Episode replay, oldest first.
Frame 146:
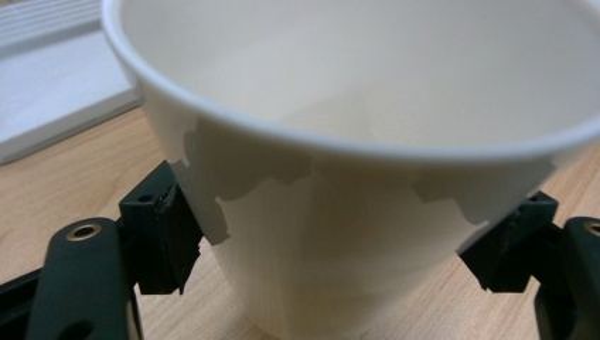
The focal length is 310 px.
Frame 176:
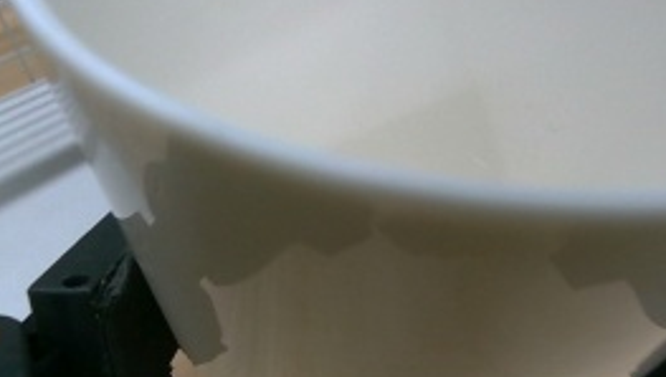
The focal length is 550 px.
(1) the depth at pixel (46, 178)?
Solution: 0.255 meters
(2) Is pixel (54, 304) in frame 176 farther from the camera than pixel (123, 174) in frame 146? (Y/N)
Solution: N
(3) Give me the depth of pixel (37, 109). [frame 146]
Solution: 0.167 meters
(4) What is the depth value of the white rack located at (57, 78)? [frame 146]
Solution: 0.184 meters
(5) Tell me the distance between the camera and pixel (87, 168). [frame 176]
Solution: 0.259 meters
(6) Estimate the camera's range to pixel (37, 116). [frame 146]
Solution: 0.164 meters
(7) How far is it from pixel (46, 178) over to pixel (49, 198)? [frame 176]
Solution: 0.014 meters
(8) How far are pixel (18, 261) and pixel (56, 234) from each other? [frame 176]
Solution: 0.018 meters
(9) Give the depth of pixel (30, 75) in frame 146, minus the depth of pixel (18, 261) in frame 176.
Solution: -0.038 meters
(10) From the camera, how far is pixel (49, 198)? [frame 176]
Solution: 0.246 meters
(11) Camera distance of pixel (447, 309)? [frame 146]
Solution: 0.132 meters
